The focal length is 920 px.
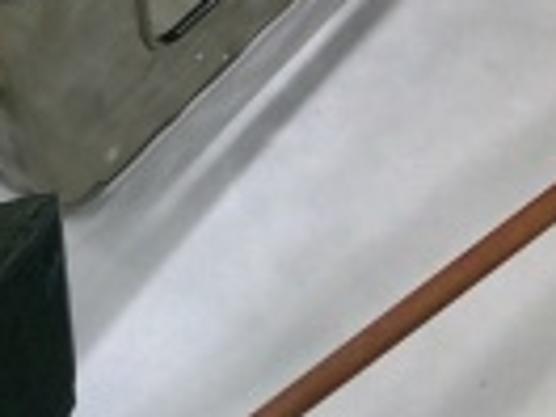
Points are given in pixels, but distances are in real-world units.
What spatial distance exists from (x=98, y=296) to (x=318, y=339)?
5.1 centimetres

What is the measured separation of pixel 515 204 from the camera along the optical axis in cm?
22.6

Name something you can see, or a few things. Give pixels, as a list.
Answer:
- brown chopstick [490, 254]

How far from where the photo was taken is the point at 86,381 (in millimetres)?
201

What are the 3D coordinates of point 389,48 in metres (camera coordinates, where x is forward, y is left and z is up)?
(0.251, -0.031, 0.044)

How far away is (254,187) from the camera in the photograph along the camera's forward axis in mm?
227

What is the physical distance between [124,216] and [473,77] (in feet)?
0.33

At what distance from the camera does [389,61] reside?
249mm

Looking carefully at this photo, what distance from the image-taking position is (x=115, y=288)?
0.21 meters

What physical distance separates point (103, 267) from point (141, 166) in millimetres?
29

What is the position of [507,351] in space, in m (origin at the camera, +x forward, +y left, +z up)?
(0.206, -0.052, -0.033)

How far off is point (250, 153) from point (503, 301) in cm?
7.2

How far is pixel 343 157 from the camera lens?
0.762 feet

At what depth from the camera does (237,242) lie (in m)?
0.22

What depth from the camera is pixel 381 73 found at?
247mm
